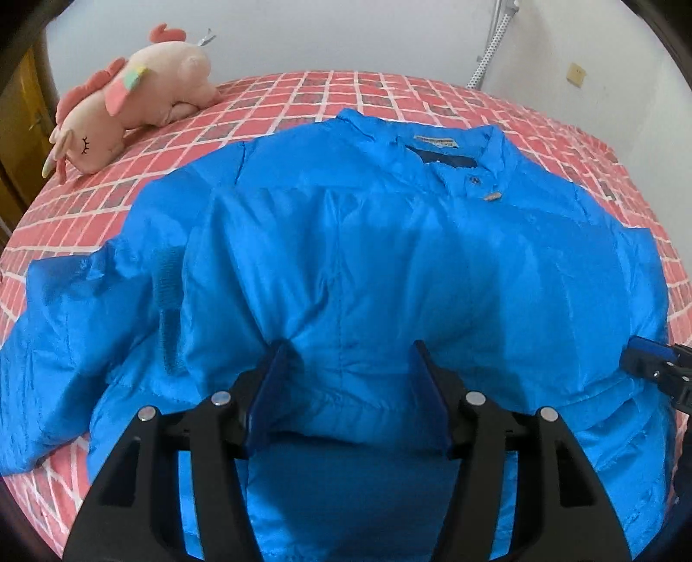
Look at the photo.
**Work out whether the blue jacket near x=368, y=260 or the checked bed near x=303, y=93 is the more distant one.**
the checked bed

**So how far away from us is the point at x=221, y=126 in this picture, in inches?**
about 10.1 in

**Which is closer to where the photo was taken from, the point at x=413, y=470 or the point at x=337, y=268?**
the point at x=413, y=470

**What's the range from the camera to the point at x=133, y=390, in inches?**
about 3.5 in

